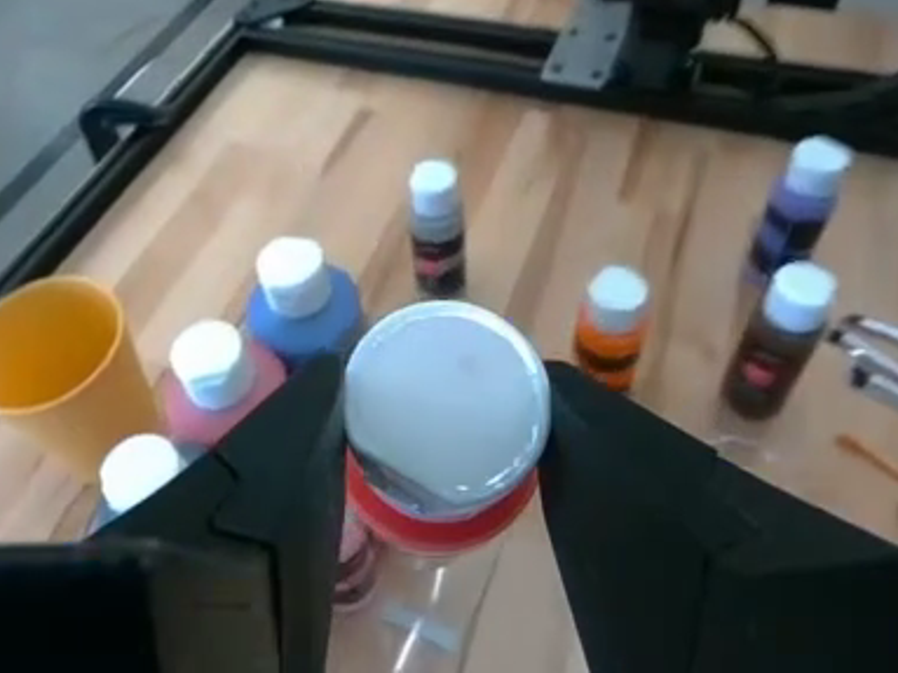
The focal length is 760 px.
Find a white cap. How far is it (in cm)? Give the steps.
Location: (209, 355)
Endpoints: (192, 325), (232, 404)
Span in pixels = sqrt((232 - 192)**2 + (404 - 325)**2) = 89 px
True span ~ 3.3 cm
Depth = focal length * true span / span in pixels = 760 * 3.3 / 89 = 28.2 cm
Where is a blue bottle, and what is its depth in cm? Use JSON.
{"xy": [303, 298], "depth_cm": 30.4}
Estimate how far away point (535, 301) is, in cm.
48.7
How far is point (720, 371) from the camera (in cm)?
43.9
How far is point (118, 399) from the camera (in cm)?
38.1
